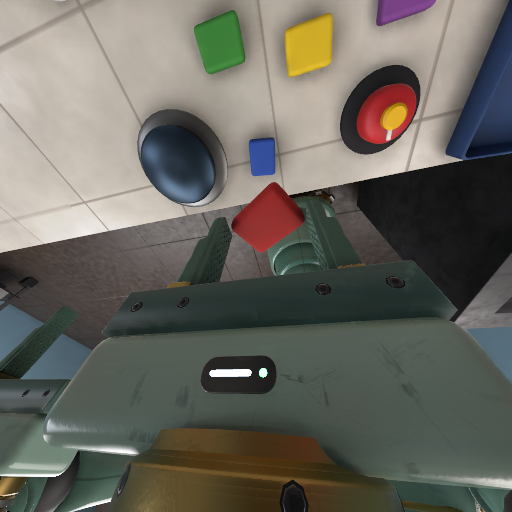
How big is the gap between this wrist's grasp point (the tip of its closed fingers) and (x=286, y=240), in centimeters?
71.1

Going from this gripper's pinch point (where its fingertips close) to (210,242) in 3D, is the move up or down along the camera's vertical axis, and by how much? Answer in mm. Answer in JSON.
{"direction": "down", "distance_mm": 21}

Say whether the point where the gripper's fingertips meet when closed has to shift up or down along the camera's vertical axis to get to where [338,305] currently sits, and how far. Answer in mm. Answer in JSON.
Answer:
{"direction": "down", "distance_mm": 44}

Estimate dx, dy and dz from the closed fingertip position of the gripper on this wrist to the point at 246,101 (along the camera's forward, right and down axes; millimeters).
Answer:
(105, -22, -187)

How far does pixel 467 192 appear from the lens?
47.8 centimetres

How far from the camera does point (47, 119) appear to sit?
0.930 ft

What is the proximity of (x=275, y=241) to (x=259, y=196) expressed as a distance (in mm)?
40

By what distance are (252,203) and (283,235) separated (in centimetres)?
3.7

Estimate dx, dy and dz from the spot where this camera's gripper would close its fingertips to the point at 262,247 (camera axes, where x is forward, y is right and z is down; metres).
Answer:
(0.012, -0.003, 0.022)

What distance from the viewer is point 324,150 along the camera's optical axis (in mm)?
286

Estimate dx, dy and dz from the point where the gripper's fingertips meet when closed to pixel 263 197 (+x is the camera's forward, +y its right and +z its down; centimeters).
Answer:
(-1.6, -0.3, -1.3)

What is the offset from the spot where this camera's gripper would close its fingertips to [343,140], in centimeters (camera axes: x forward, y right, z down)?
(12.3, 12.3, -14.4)

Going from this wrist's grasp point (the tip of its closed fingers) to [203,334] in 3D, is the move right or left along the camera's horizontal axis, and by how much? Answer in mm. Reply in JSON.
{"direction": "left", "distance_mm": 25}

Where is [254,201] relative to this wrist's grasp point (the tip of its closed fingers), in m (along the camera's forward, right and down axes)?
(-0.009, -0.009, -0.012)

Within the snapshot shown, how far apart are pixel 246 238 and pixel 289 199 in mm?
47

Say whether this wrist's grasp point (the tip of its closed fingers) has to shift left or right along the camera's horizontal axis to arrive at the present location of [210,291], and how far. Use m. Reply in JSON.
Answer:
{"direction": "left", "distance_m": 0.026}

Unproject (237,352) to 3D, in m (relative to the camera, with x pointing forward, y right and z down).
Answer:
(0.049, -0.005, 0.026)

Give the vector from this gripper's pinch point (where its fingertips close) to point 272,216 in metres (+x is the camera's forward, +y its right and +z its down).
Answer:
(-0.008, 0.005, -0.001)

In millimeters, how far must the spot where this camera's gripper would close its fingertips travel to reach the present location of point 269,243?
21

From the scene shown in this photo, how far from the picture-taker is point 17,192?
1.206ft
